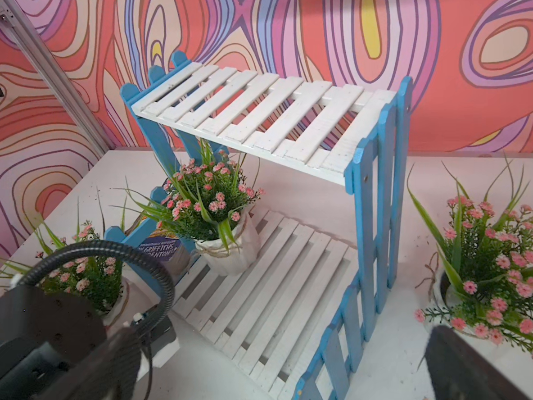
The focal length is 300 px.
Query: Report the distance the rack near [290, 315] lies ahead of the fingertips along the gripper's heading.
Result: Measured along the approach axis, the fingertips are short of the rack near [290, 315] by 9.1 in.
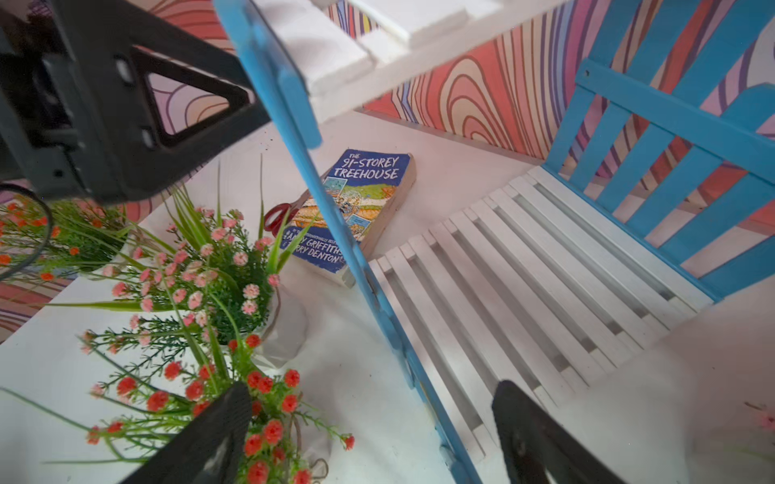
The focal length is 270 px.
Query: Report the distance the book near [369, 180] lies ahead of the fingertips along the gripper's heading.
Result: Measured along the approach axis, the fingertips are short of the book near [369, 180] by 13.4 in.
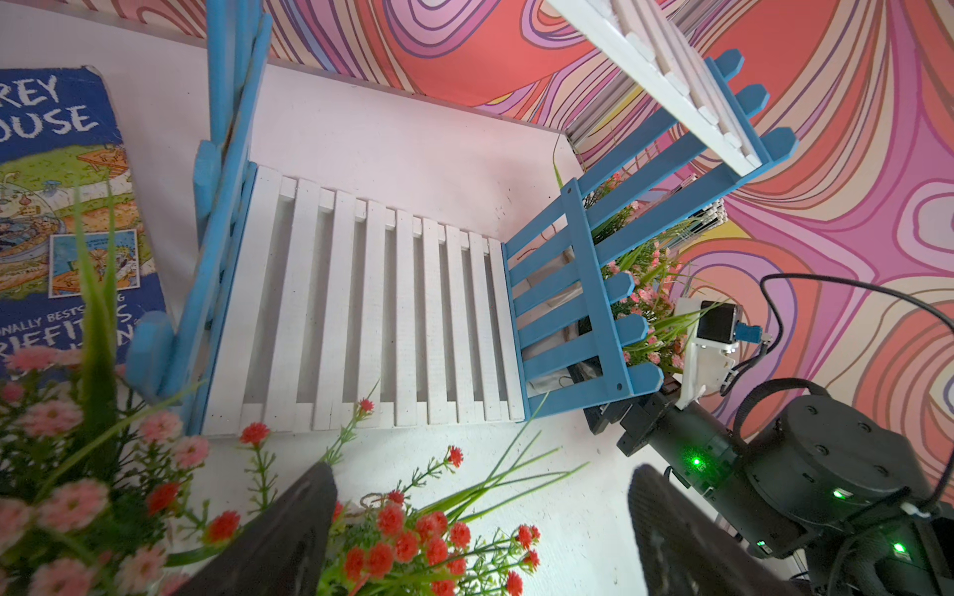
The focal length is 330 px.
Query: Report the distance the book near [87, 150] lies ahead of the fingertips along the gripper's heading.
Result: Measured along the approach axis, the fingertips are short of the book near [87, 150] by 6.7 in.
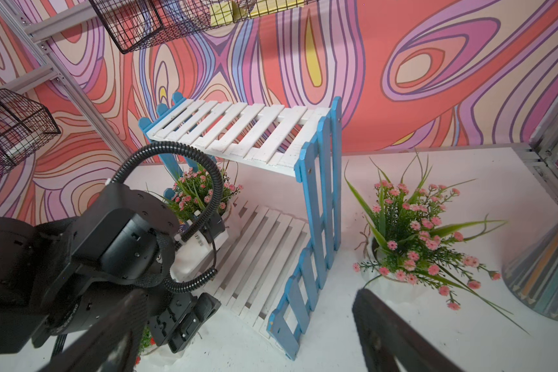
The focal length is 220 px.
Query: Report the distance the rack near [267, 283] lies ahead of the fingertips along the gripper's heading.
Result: Measured along the approach axis, the fingertips are short of the rack near [267, 283] by 8.7 in.
